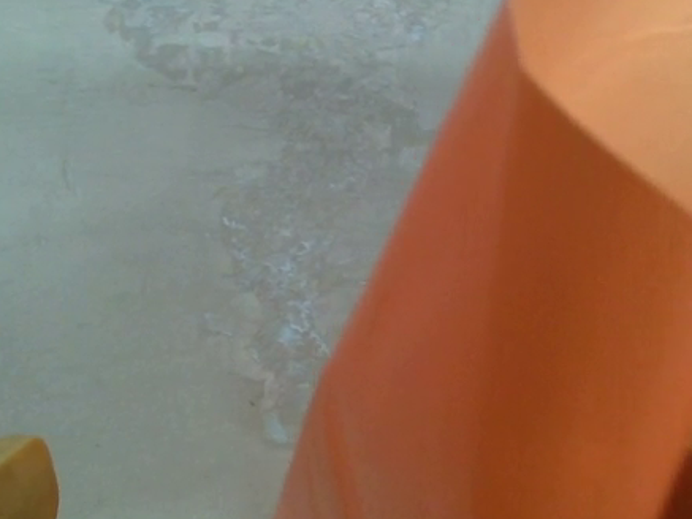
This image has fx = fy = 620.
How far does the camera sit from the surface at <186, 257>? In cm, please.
26.3 cm
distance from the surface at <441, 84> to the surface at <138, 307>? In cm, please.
21.1 cm
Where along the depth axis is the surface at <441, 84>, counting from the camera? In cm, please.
35.3 cm
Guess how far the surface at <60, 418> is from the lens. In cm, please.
22.0 cm
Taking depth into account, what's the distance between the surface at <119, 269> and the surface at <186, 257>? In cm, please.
2.7 cm
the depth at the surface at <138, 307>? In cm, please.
24.7 cm
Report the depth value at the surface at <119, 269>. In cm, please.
25.2 cm
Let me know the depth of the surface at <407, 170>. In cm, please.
31.5 cm
